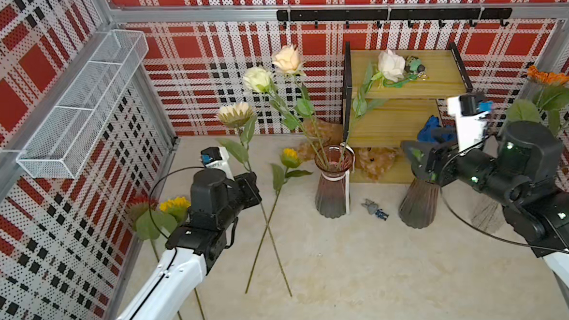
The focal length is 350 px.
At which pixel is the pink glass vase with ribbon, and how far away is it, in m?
(334, 162), 0.939 m
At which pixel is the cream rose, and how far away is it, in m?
(288, 58), 0.783 m
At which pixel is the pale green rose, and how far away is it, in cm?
(257, 79), 80.0 cm
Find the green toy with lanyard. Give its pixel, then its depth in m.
(414, 68), 0.902 m
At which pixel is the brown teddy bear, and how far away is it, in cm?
(370, 161), 106.2 cm
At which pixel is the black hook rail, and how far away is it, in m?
(284, 15), 0.901 m
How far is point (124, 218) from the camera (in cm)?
101.0
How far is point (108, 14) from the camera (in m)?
0.901
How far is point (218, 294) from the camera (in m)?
0.897
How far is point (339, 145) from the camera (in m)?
0.920
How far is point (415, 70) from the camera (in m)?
0.901
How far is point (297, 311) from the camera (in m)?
0.871
